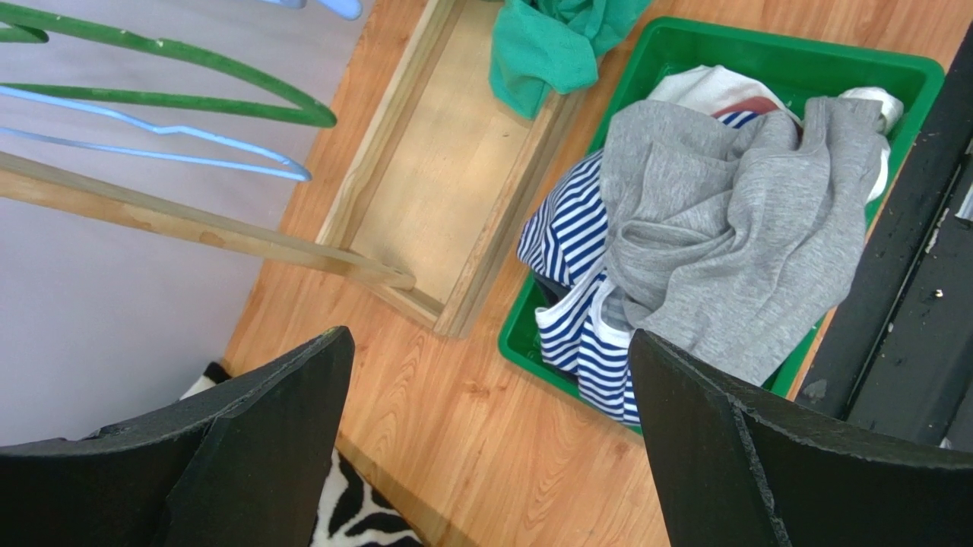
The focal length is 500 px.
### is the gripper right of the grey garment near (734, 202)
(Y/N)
N.

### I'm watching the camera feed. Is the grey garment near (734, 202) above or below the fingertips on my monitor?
Above.

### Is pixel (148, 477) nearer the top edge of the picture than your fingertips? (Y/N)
N.

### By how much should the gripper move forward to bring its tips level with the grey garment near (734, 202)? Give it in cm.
16.5 centimetres.

